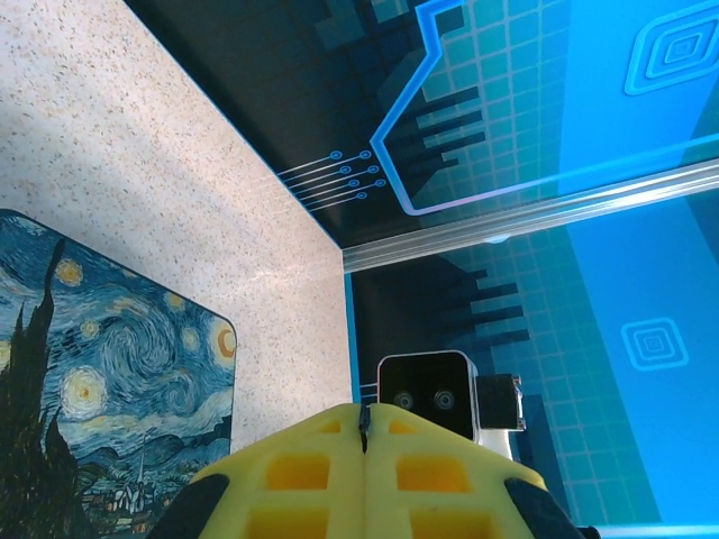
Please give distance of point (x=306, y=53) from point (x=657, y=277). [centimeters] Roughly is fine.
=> approx. 64 centimeters
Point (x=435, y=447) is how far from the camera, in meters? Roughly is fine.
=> approx. 0.07 meters
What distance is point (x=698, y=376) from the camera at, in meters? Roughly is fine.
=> approx. 0.63 meters
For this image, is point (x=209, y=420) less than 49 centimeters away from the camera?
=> yes
